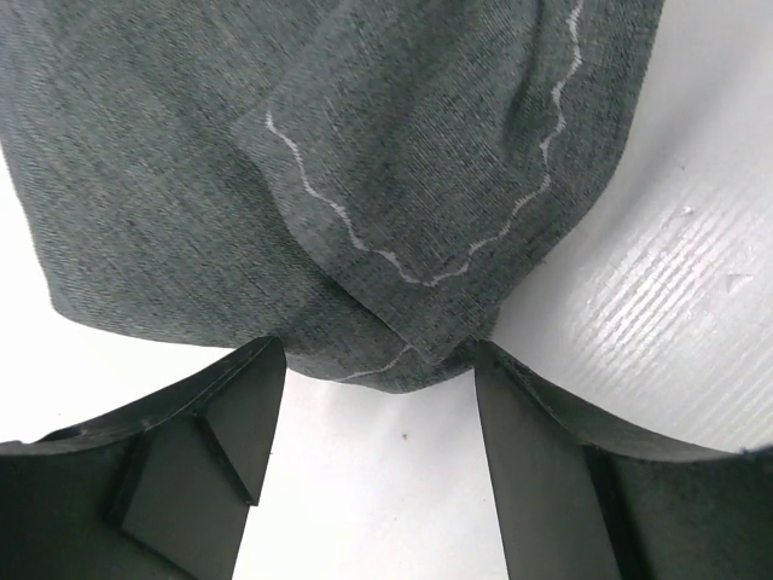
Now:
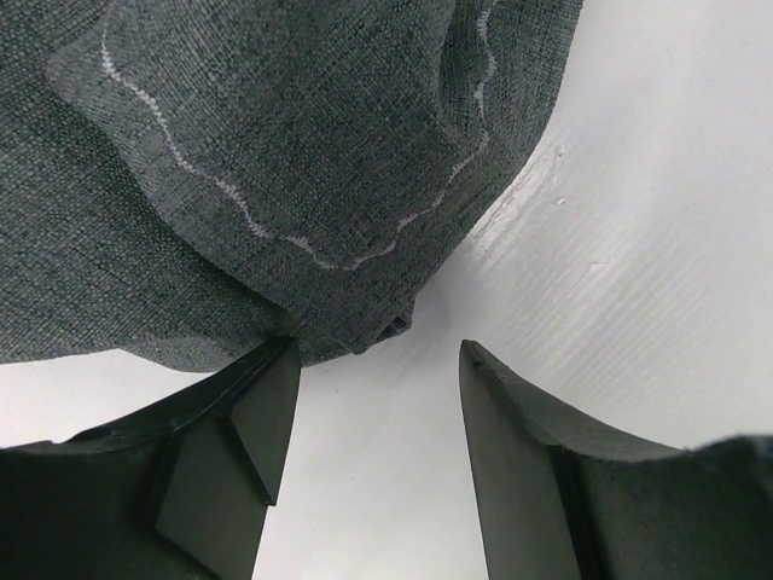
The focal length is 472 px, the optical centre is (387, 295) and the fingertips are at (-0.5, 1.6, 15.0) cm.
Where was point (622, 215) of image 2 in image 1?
[762, 216]
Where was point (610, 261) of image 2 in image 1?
[751, 272]
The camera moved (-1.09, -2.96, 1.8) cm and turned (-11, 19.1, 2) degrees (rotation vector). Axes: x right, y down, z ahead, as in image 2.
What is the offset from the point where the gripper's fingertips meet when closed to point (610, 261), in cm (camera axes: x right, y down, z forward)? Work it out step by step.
Same point in image 1: (751, 272)
Lens distortion: small
Corrected for the turn = (751, 272) rotated by (11, -19.1, -2) degrees = (549, 182)
Disparity in y = 182 - 261 = -79 px
Pixels from centre = 182 - 295 = -113 px
Depth = (focal length * move down - pixels from centre * move ahead) / disparity = (472 * (-2.96) - (-113) * 1.8) / (-79) = (-1397.12 - (-203.4)) / (-79) = -1193.72 / (-79) = 15.1 cm
Right of the camera = (x - centre x) * depth / focal length = (610 - 387) * 15.1 / 472 = 7.1 cm
Down from the camera = (y - centre y) * depth / focal length = (261 - 295) * 15.1 / 472 = -1.1 cm
From the fingertips = (right, down, depth) - fingertips = (7.1, -1.1, 15.1) - (-0.5, 1.6, 15.0) = (7.6, -2.7, 0.1) cm
Between the fingers? no
